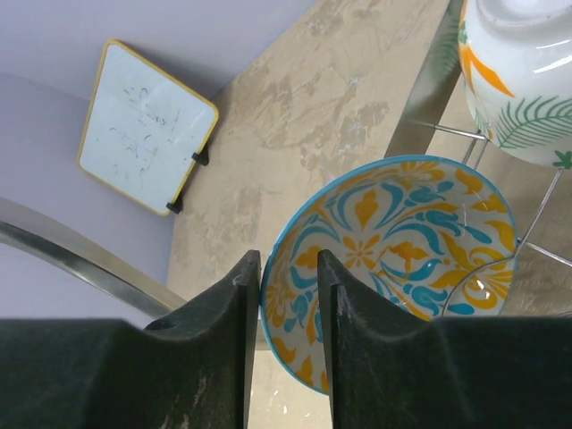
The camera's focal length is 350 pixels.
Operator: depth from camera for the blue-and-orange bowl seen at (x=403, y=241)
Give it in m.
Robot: 0.188 m.
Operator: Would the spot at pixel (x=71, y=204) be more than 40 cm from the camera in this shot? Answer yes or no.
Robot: Yes.
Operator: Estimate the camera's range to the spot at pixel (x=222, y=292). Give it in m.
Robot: 0.095 m.
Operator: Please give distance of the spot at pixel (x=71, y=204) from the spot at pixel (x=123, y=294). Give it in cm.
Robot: 67.5 cm.
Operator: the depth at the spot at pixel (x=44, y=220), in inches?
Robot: 5.5 in.
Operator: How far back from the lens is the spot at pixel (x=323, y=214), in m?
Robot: 0.165 m.
